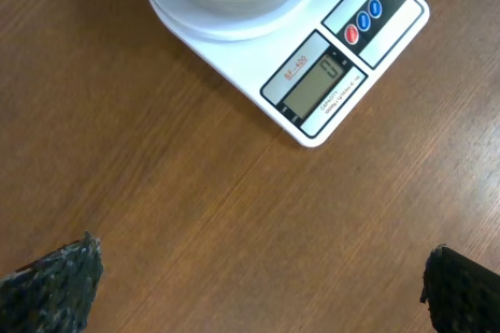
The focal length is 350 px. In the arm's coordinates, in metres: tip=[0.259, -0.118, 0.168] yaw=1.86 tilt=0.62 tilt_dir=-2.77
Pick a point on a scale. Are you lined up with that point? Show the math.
Scale: pixel (304, 55)
Where the gripper would land if it went straight down: (278, 221)
Error right in the picture ≈ 0.019 m
Error up in the picture ≈ 0.128 m
Picture right, in the arm's axes = (cos(yaw), sin(yaw)) = (cos(1.86), sin(1.86)) = (-0.285, 0.958)
Picture up, in the arm's axes = (-sin(yaw), cos(yaw)) = (-0.958, -0.285)
Move = error right × picture right + error up × picture up = 0.019 × (-0.285, 0.958) + 0.128 × (-0.958, -0.285) = (-0.128, -0.018) m
Target = tip + move = (0.259, -0.118) + (-0.128, -0.018) = (0.131, -0.136) m
Distance to move = √((-0.128)² + (-0.018)²) = 0.129 m
Lined up (within 0.02 m)? 0.129 ≥ 0.02, so no
